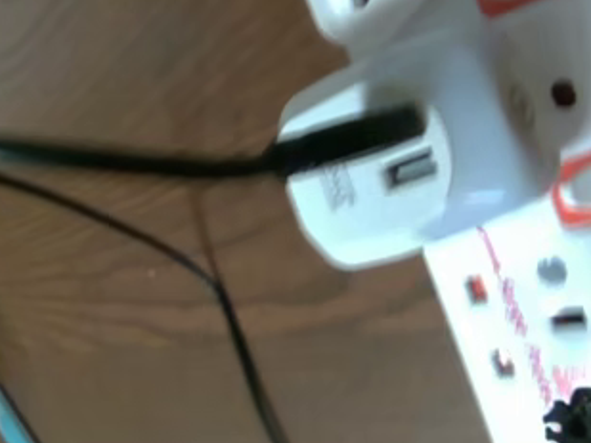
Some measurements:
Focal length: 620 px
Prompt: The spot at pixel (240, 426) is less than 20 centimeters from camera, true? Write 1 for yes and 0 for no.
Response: 0

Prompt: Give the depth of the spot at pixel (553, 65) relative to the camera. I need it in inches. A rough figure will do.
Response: Roughly 6 inches

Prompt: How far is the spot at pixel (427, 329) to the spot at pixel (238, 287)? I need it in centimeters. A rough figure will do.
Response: Roughly 10 centimeters

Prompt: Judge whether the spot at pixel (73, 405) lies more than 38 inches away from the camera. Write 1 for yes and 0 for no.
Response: 0

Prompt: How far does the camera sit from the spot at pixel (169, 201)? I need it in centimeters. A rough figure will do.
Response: Roughly 32 centimeters

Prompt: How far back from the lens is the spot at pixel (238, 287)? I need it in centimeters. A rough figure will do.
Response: Roughly 30 centimeters

